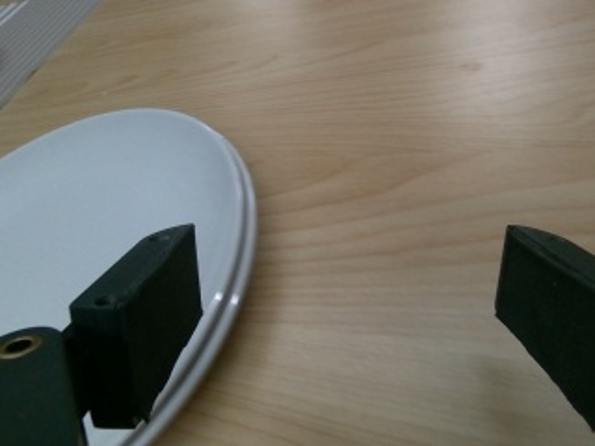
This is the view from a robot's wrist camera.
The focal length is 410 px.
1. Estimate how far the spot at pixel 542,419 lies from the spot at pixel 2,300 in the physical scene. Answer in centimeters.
23 centimetres.
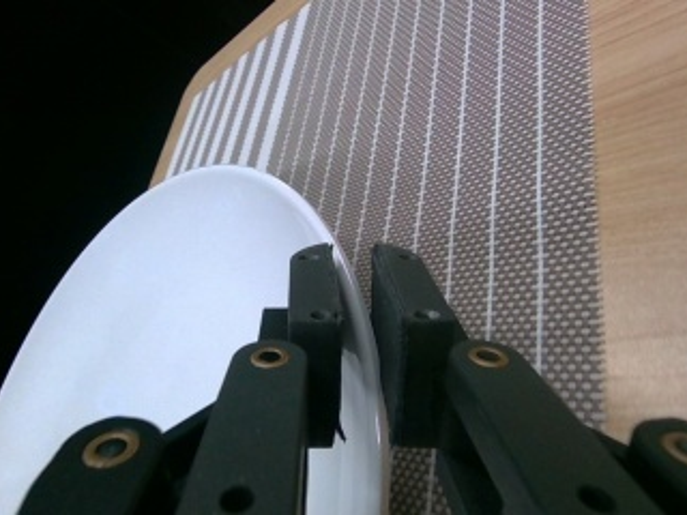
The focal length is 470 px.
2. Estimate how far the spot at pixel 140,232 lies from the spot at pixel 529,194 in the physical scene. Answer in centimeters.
16 centimetres.
